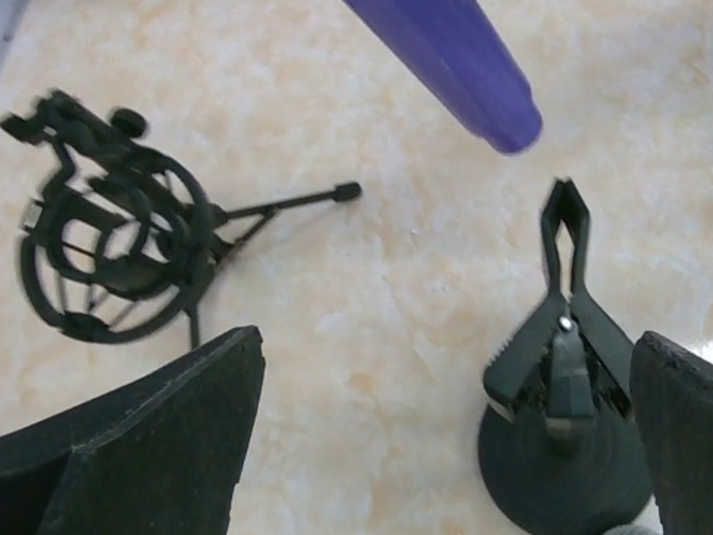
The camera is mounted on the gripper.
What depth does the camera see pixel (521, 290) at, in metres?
0.429
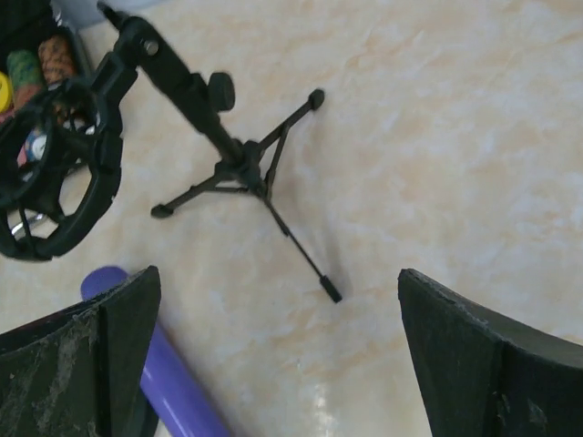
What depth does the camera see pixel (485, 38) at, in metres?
0.357
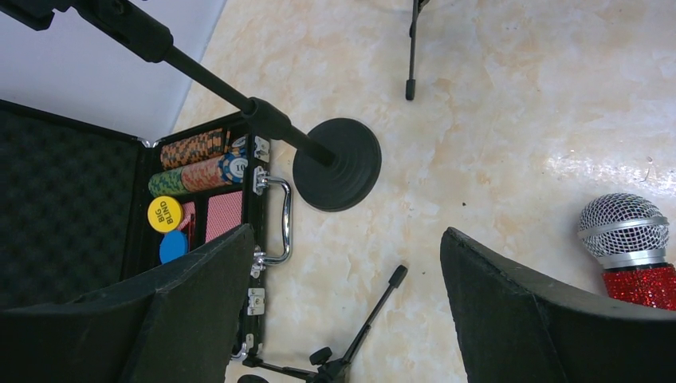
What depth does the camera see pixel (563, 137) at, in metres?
0.299
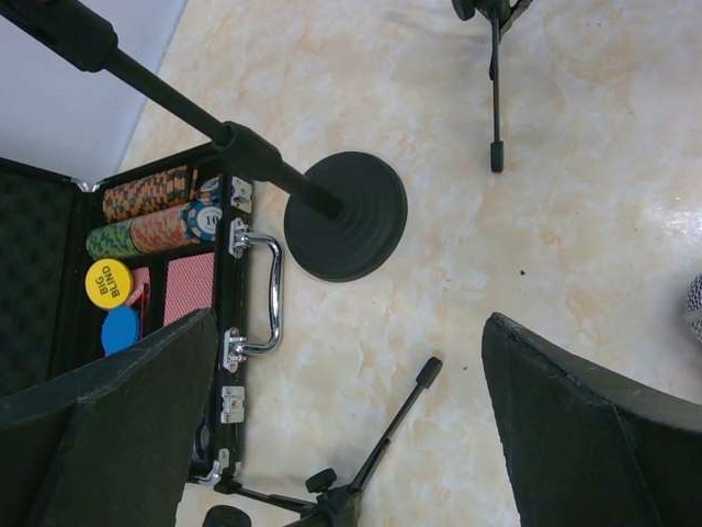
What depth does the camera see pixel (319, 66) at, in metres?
0.453
